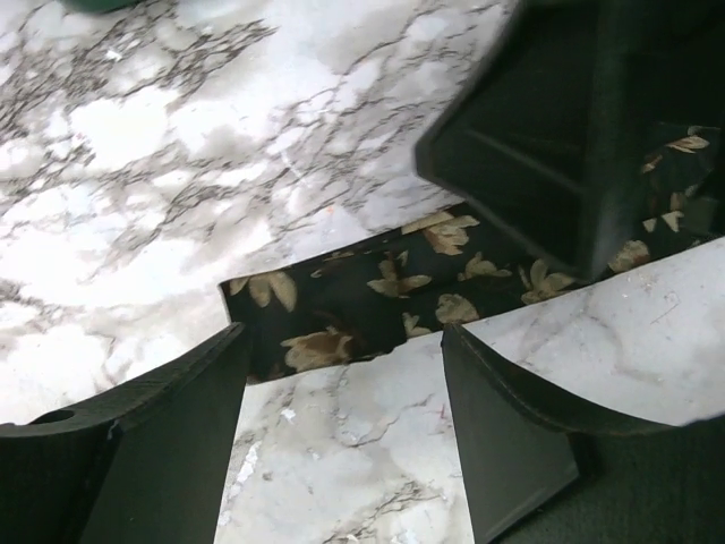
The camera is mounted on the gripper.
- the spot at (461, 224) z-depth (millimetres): 223
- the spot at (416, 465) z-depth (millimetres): 242
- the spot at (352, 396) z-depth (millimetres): 243
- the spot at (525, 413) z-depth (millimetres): 77
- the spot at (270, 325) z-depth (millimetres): 194
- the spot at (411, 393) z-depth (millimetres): 241
